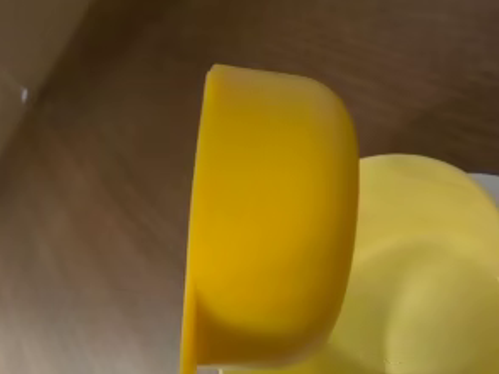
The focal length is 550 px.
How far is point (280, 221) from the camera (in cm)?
9.8
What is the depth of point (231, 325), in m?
0.100
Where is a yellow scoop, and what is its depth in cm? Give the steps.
Location: (274, 206)
Edge pixels: (187, 266), (346, 279)
Apparent span = sqrt((346 - 187)^2 + (279 - 266)^2) = 160 px
Physical span ≈ 3.0 cm
Distance = focal length * physical span / apparent span = 550 * 3.0 / 160 = 10.3 cm
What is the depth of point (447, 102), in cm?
30.0
